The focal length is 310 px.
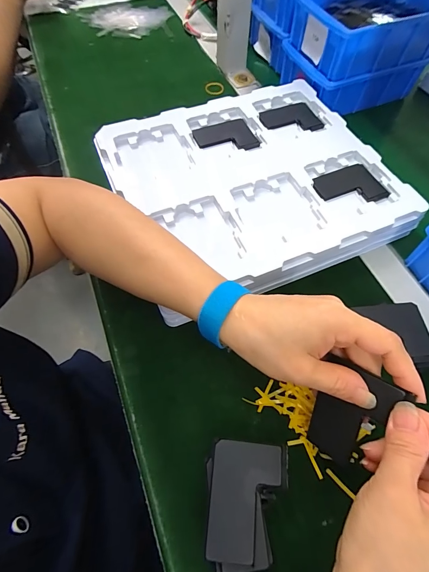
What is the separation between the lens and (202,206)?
35.7cm

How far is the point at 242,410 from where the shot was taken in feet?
0.93

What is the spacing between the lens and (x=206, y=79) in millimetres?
533

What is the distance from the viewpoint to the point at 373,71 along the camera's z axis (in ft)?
1.47

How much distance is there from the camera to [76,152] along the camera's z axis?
0.46 meters

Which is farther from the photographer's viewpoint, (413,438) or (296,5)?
(296,5)

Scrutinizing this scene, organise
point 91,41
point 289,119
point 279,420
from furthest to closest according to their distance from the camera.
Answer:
point 91,41 → point 289,119 → point 279,420

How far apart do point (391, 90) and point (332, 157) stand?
22.5 cm

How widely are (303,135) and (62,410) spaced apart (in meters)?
0.43

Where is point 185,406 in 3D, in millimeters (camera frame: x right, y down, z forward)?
(-26, 109, 281)

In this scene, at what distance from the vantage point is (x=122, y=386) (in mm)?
293

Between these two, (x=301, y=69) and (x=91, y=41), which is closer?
(x=301, y=69)

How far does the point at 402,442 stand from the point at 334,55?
1.524 feet

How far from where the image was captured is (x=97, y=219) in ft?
0.87

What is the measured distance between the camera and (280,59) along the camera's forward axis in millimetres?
536

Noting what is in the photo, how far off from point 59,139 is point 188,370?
39.3 centimetres

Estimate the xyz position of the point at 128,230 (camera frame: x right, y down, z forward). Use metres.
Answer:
(-0.072, -0.047, 0.260)

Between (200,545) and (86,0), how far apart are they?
96.9 cm

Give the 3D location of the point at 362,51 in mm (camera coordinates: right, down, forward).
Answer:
(197, -313, 413)

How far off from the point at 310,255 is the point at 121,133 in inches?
11.37

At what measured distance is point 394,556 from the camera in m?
0.15

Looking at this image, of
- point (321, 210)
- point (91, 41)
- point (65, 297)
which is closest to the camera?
point (321, 210)

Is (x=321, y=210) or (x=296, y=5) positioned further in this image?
(x=296, y=5)
